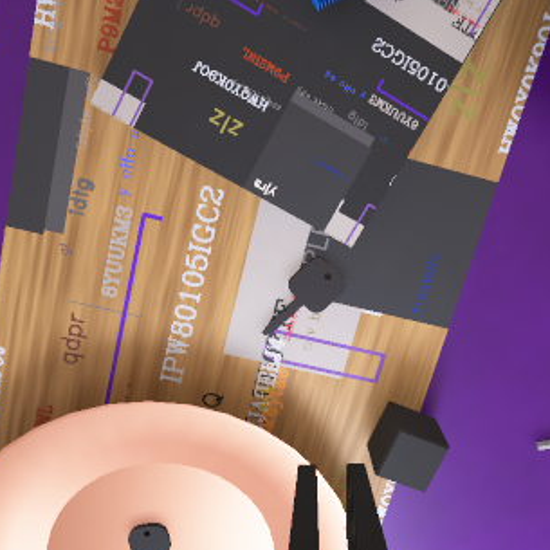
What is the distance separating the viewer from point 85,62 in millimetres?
275

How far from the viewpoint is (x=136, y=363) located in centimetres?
32.4

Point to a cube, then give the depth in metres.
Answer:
[406, 446], 0.302 metres

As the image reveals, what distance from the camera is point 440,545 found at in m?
0.36

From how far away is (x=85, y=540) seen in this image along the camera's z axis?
0.35 meters

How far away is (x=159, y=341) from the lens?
320 millimetres

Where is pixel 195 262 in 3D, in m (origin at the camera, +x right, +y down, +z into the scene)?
(-0.044, -0.008, 0.306)

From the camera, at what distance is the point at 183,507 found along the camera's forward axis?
1.140ft

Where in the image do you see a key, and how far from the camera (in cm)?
(311, 291), 30.7 cm

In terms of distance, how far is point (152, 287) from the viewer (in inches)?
12.21

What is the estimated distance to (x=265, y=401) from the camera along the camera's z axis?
0.33m

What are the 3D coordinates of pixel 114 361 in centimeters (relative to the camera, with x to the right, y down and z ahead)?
(-9.3, 4.9, 32.3)
